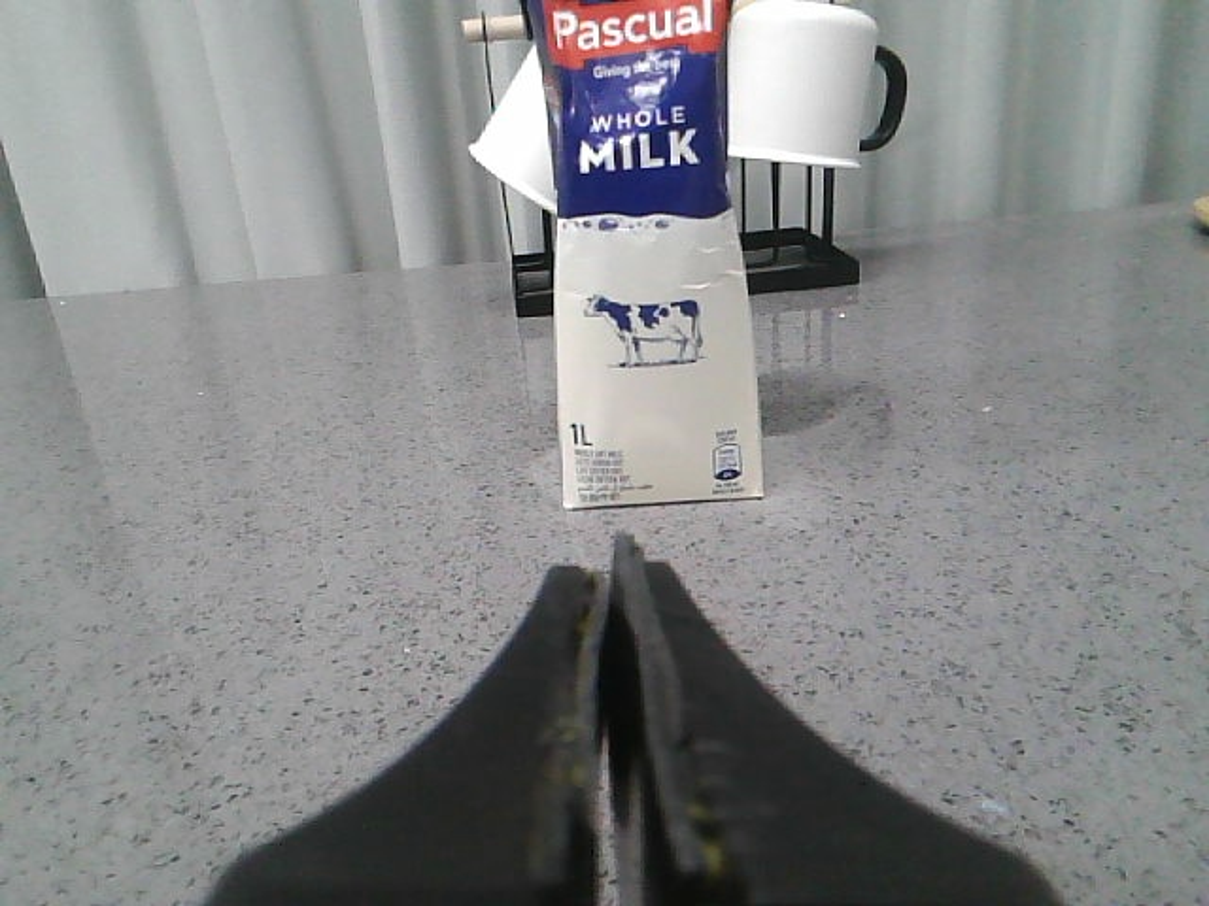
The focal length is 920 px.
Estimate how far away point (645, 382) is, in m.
0.319
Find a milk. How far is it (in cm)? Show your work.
Location: (652, 265)
Edge pixels: (555, 255), (740, 243)
Apparent span = sqrt((740 - 555)^2 + (255 - 243)^2) = 185 px
True span ≈ 6.0 cm
Depth = focal length * true span / apparent span = 920 * 6.0 / 185 = 29.8 cm
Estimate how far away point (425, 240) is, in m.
0.768
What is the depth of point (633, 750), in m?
0.088
